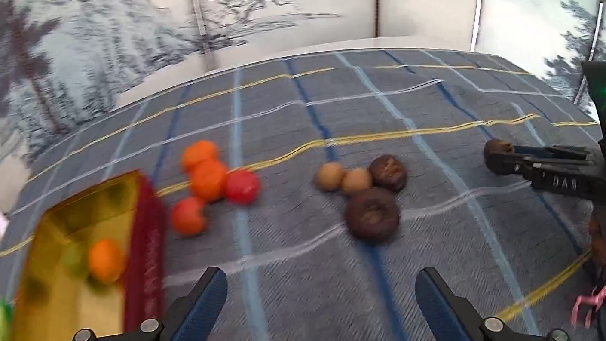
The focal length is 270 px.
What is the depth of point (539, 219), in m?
0.185
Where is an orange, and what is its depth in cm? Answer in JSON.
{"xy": [202, 151], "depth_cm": 23.4}
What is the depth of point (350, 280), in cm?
17.1
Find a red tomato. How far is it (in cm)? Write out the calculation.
Position in the image: (242, 188)
Opposite edges: (226, 184), (260, 189)
Span in pixels = sqrt((260 - 226)^2 + (189 - 184)^2) = 34 px
Physical span: about 2.8 cm
Distance = focal length * physical span / span in pixels = 270 * 2.8 / 34 = 22.2 cm
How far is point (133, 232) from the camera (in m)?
0.154
